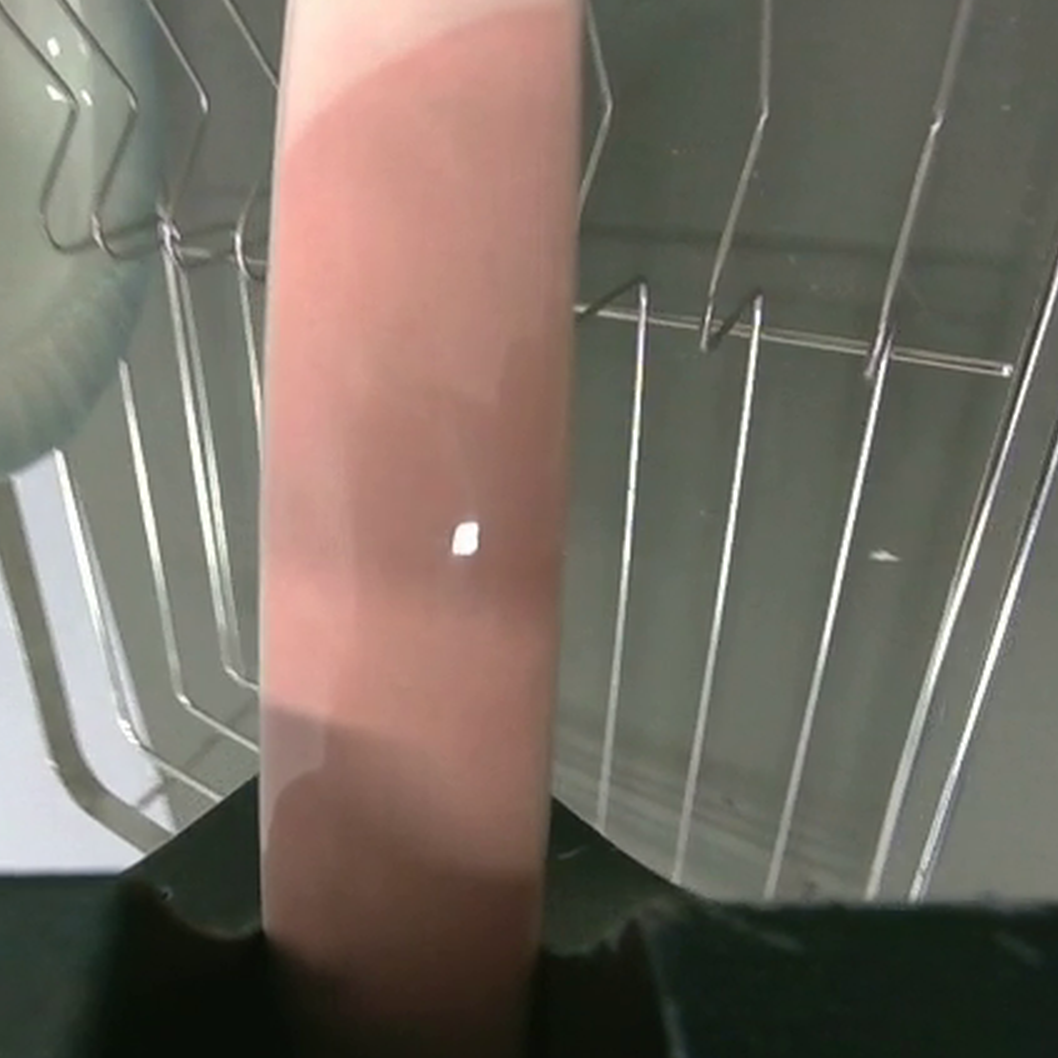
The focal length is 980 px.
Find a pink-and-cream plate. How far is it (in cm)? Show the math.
Location: (418, 481)
Edges: (264, 572), (561, 582)
Size in the image = √((561 − 264)² + (582 − 572)²) = 297 px
Real size ≈ 1.9 cm
Depth = focal length × real size ÷ size in the image = 980 × 1.9 ÷ 297 = 6.3 cm
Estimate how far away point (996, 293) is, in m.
0.224
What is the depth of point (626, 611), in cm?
32.9
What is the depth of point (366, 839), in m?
0.062
